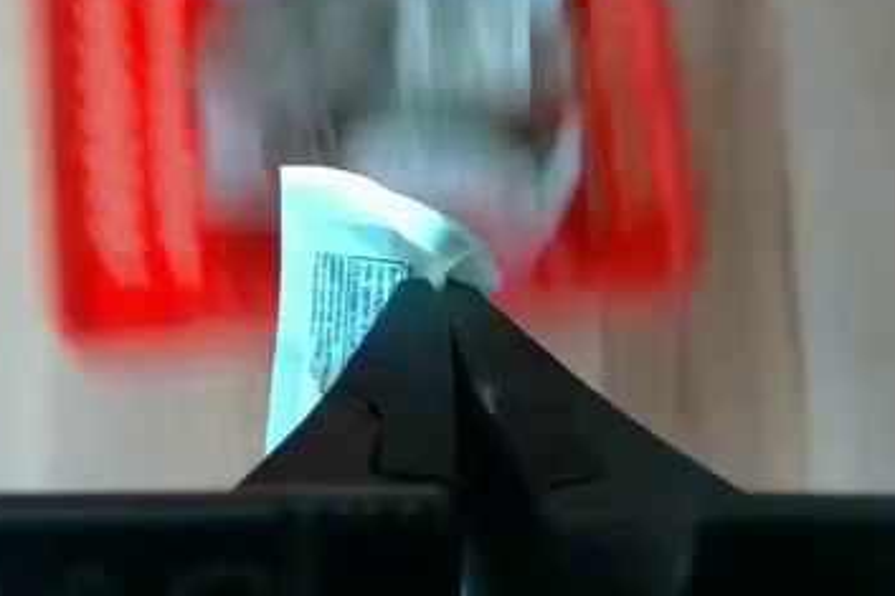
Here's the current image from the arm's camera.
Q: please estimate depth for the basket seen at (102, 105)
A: 166mm
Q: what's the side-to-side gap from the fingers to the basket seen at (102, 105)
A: Left by 65mm
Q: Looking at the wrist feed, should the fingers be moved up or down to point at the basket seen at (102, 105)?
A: Up
